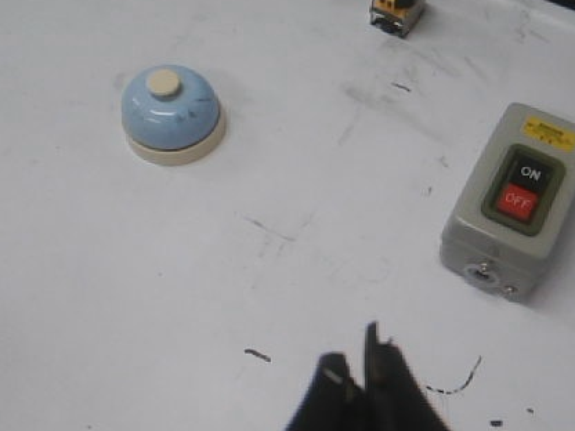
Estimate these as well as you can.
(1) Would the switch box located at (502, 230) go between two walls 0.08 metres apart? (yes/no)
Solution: yes
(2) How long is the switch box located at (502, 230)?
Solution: approx. 10.7 centimetres
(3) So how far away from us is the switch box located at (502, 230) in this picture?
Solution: approx. 35.4 centimetres
